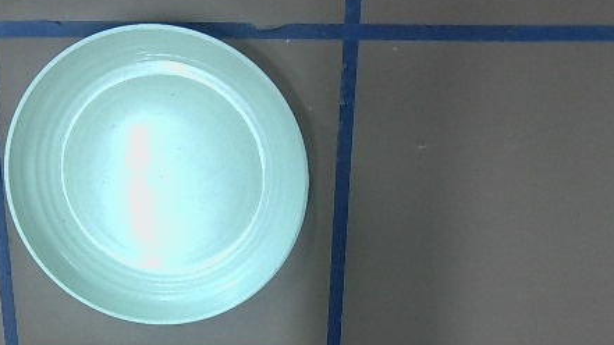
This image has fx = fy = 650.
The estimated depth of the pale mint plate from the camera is 43.5 cm.
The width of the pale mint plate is 19.6 cm.
